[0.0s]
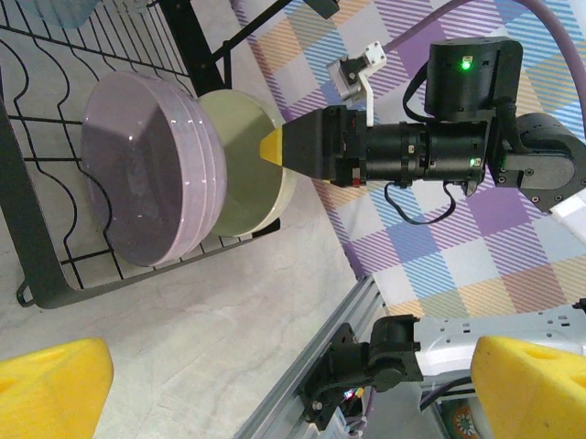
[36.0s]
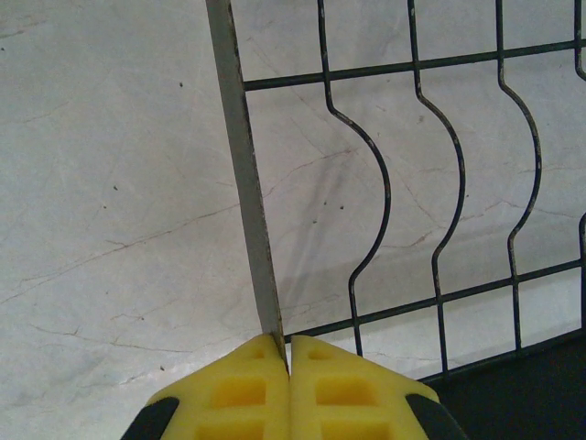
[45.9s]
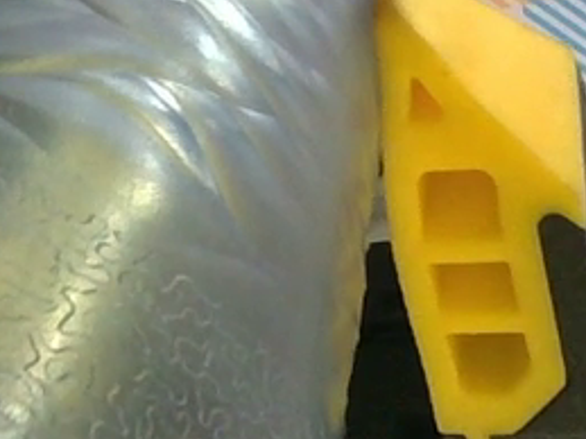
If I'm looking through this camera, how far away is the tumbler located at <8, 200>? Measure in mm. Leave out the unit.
60
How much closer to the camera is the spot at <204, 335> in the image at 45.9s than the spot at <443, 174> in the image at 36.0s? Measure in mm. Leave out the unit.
94
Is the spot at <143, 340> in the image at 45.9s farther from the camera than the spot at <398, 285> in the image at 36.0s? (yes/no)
no
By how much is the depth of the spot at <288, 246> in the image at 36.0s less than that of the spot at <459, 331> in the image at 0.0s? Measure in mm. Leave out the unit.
306
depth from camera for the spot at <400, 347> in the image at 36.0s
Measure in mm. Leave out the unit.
170
